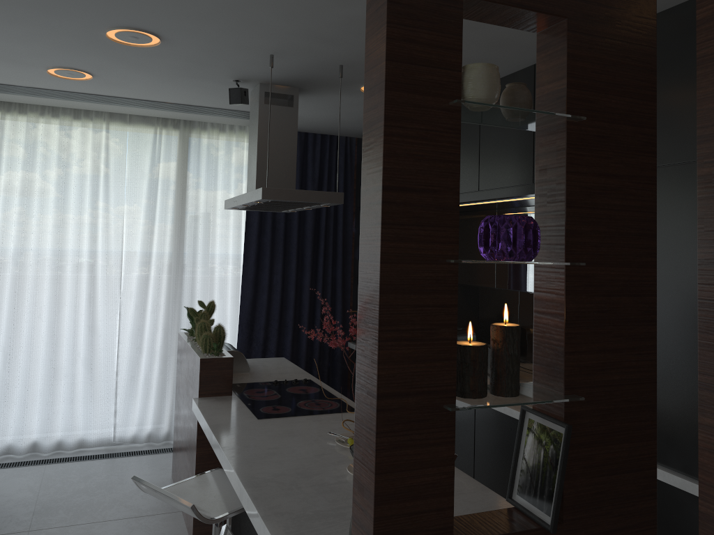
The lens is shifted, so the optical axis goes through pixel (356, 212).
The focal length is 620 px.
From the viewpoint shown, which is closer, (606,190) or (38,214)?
(606,190)

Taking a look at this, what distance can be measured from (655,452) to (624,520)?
17 centimetres

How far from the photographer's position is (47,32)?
2938mm

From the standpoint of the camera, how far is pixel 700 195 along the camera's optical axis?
211 cm

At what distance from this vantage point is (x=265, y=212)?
17.0 feet

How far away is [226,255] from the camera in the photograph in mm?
5053

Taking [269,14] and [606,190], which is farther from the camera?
[269,14]

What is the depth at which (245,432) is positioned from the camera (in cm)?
265

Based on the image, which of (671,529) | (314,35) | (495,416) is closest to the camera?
(671,529)

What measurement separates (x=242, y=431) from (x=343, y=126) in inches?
113

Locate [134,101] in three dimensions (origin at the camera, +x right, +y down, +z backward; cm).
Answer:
(-155, -78, -429)

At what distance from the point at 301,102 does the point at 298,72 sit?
74 cm

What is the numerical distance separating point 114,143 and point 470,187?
2815 millimetres

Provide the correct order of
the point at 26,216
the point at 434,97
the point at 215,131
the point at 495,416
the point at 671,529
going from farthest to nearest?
the point at 215,131 > the point at 26,216 > the point at 495,416 > the point at 671,529 > the point at 434,97

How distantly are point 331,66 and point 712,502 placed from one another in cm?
256

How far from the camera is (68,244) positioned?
4655mm

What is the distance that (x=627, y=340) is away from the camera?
4.68 ft

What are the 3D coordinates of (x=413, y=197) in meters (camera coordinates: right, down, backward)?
(0.11, -0.03, -1.23)

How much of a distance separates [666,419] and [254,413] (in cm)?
178

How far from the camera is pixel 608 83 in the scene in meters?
1.44

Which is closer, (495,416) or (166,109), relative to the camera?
(495,416)

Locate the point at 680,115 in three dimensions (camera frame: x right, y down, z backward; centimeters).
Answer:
(124, -37, -236)

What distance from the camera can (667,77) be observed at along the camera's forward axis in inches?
95.5
